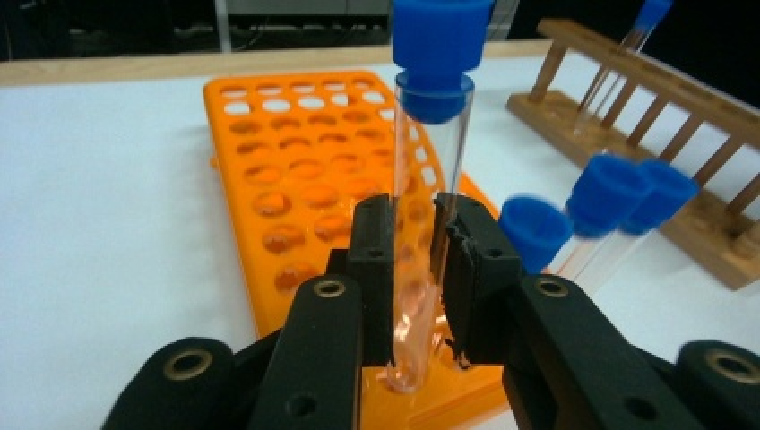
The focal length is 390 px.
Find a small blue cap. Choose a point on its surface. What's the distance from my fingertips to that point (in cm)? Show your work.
Where the fingertips would meet: at (413, 241), depth ≈ 11.4 cm
Small blue cap: at (613, 187), depth ≈ 9.3 cm
Forward = object depth − fingertip depth = 9.3 − 11.4 = -2.1 cm
Right of the fingertips ≈ 4.6 cm
Down from the fingertips ≈ -1.4 cm
Straight-line distance = √(forward² + right² + down²) = √((-2.1)² + 4.6² + (-1.4)²) = 5.2 cm
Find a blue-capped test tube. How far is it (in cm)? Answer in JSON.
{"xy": [635, 45], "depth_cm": 28.9}
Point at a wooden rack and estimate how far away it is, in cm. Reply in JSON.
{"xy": [710, 228], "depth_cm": 27.1}
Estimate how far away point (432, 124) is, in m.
0.065
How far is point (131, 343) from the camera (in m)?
0.172
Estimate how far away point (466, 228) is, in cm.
8.1
